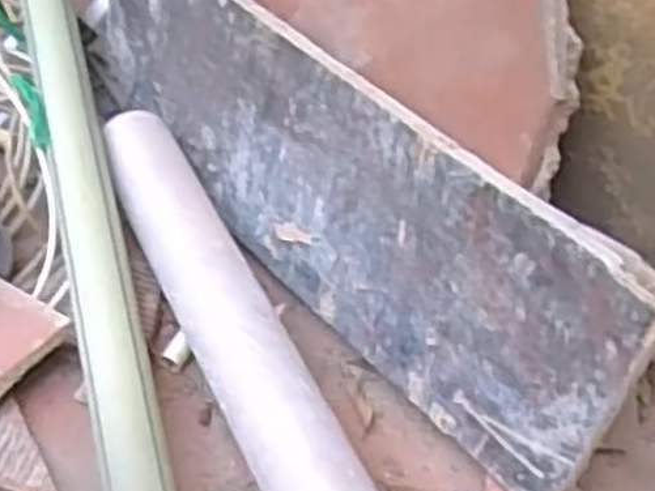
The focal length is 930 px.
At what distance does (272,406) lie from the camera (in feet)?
2.194

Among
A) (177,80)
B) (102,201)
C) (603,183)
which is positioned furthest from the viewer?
(177,80)

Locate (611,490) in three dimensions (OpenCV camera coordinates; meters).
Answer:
(0.220, 0.190, 0.703)

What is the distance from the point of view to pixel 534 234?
602 mm

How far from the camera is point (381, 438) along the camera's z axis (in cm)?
73.5

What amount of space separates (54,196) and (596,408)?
49.7cm

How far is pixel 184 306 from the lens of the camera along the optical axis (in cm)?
75.7

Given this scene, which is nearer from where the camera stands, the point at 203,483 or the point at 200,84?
the point at 203,483

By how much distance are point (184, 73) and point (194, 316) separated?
0.263 metres

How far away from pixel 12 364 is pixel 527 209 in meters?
0.416

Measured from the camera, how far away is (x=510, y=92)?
0.612 meters

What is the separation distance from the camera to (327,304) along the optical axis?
30.82 inches

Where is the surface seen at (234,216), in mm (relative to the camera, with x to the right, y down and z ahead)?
(-85, -27, 864)

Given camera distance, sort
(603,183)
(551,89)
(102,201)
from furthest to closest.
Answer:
1. (102,201)
2. (603,183)
3. (551,89)

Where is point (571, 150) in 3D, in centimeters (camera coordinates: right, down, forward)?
(18.2, -7.0, 68.5)

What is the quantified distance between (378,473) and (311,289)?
170mm

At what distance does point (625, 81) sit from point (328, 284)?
11.50 inches

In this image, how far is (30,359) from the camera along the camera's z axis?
743mm

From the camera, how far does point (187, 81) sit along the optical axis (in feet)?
2.924

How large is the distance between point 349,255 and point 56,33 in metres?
0.395

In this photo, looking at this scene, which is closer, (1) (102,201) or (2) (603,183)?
(2) (603,183)

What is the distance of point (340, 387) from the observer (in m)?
0.768
